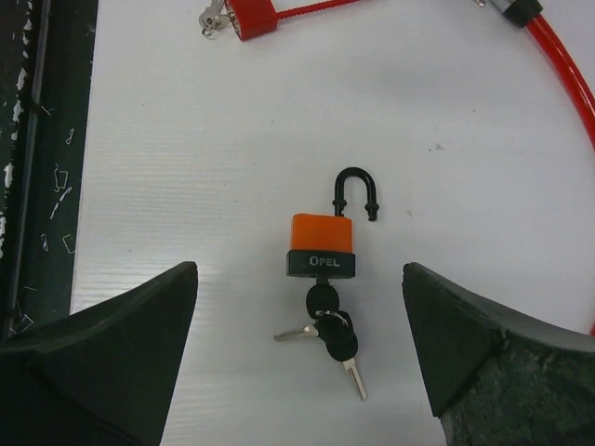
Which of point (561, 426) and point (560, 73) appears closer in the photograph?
point (561, 426)

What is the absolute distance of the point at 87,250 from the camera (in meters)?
0.242

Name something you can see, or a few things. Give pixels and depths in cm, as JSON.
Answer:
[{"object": "orange padlock", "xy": [321, 243], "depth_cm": 24.2}]

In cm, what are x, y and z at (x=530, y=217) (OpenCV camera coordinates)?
(18.7, -0.8, 29.3)

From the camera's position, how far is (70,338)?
74mm

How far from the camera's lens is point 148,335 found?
4.03 inches

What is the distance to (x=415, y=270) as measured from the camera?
0.441 ft

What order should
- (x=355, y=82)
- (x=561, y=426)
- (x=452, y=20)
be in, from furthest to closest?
(x=452, y=20) → (x=355, y=82) → (x=561, y=426)

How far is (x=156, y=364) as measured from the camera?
109 mm

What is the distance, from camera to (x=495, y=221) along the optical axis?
0.945 ft

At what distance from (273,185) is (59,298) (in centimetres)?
16.9

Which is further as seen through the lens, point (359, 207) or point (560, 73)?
point (560, 73)

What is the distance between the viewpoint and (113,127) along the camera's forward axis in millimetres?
258

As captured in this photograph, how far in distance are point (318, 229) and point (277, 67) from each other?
5.32 inches

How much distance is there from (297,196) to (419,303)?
15.5cm

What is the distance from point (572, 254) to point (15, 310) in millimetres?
418

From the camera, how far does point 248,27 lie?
0.268 metres

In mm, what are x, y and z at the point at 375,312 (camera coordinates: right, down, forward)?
(54, 62, 263)
